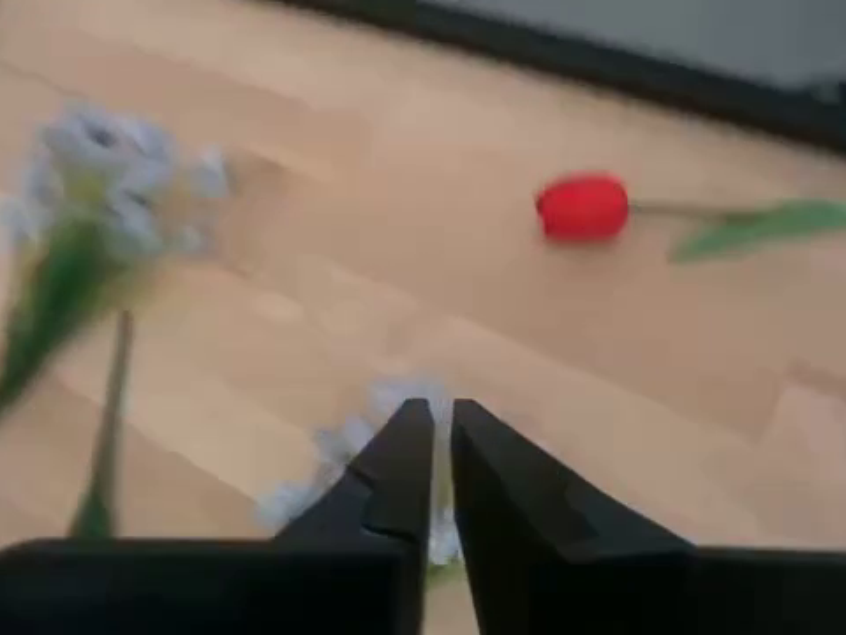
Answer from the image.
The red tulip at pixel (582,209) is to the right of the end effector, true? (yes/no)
Yes
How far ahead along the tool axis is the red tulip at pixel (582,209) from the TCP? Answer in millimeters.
194 millimeters
